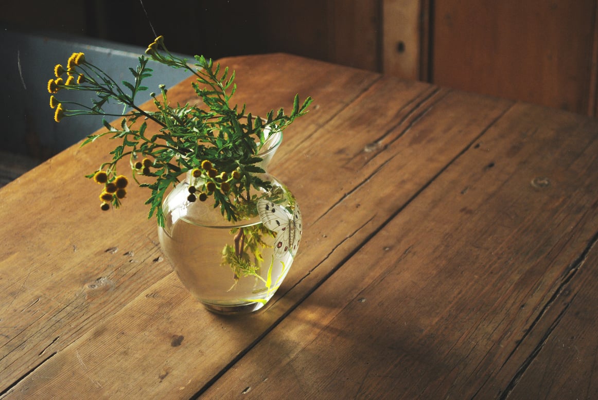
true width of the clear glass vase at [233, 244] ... 123 mm
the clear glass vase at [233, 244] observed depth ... 924 mm
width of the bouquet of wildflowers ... 189 mm
